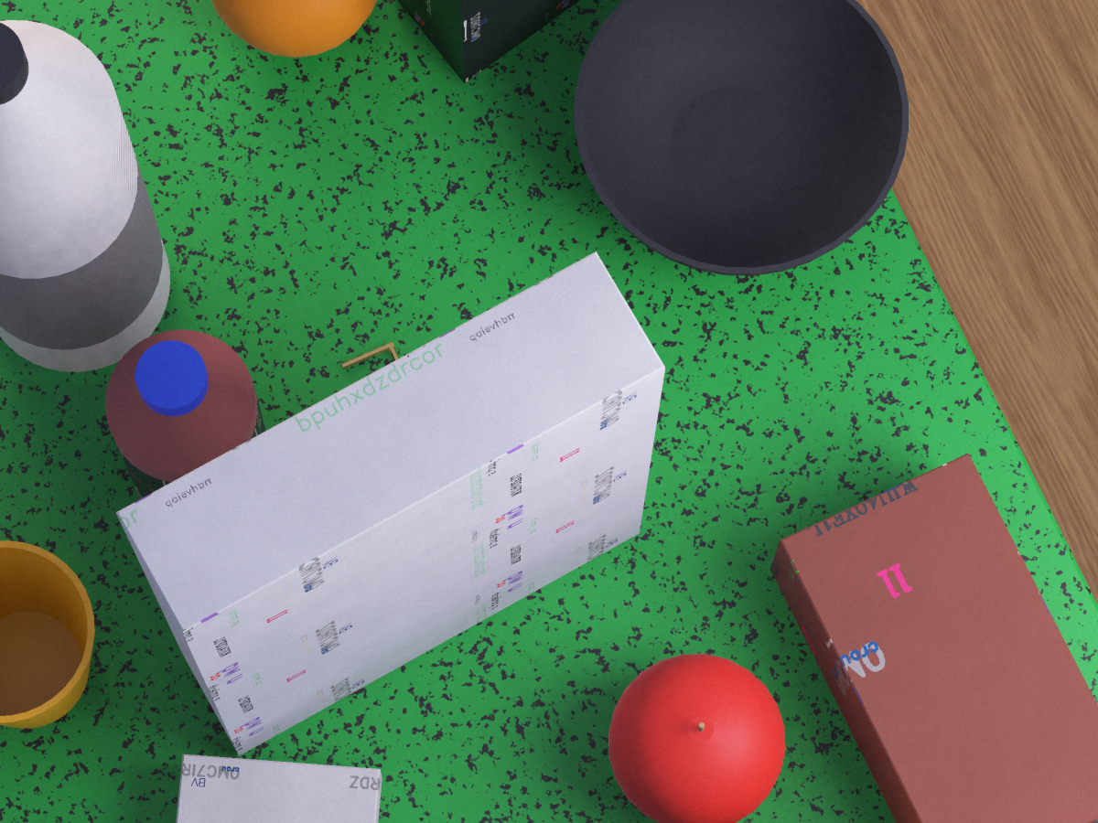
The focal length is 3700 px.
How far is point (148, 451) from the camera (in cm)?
159.4
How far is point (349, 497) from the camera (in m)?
1.402
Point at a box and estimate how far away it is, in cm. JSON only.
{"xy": [406, 504], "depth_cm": 140.1}
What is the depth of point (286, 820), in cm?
164.2
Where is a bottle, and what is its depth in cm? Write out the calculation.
Location: (179, 406)
Edge pixels: (112, 435), (243, 364)
Size in pixels = √((243 - 112)² + (435 - 364)²) = 149 px
Physical size ≈ 6.4 cm
Distance from the camera = focal length · physical size / size in pixels = 3700 · 6.4 / 149 = 158.9 cm
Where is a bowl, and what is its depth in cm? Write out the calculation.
Location: (741, 127)
Edge pixels: (576, 138), (907, 138)
Size in pixels = 907 - 576 = 331 px
Physical size ≈ 15.2 cm
Distance from the camera = focal length · physical size / size in pixels = 3700 · 15.2 / 331 = 169.9 cm
